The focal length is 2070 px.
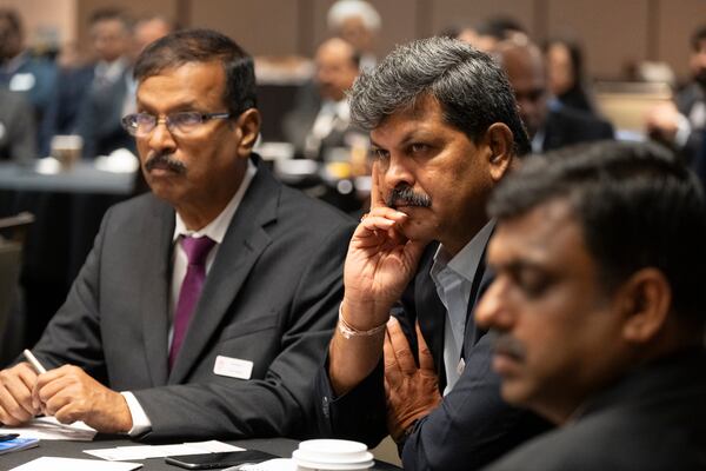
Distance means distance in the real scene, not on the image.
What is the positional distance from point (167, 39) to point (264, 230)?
1.93 ft

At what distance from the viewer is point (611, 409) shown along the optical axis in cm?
230

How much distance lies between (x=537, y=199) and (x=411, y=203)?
1729 millimetres

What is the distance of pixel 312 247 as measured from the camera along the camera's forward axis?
16.7 ft

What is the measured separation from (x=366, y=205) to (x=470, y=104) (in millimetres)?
6214

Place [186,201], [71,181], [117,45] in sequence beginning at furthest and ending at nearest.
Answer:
[117,45], [71,181], [186,201]

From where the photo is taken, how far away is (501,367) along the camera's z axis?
2476 millimetres

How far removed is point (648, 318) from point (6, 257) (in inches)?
114

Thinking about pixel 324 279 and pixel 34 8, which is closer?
pixel 324 279

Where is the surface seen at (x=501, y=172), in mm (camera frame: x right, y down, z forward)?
(301, -127, 4192)

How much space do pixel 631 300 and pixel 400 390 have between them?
2004 mm

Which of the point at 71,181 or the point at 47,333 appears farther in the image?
the point at 71,181

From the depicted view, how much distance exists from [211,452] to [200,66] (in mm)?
1472

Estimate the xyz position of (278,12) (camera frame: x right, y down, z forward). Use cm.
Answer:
(-89, -267, 2480)

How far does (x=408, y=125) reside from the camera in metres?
4.12

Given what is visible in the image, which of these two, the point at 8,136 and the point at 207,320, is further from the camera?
the point at 8,136

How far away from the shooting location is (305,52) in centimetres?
2483

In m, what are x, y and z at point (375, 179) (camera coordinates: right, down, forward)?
(0.05, -0.12, 4.40)

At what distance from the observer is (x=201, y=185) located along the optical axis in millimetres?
5237

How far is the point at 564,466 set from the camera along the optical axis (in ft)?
7.22

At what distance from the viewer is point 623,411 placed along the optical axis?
2271mm

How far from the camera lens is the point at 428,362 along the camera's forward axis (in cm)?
441

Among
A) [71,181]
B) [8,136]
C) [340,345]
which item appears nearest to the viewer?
[340,345]
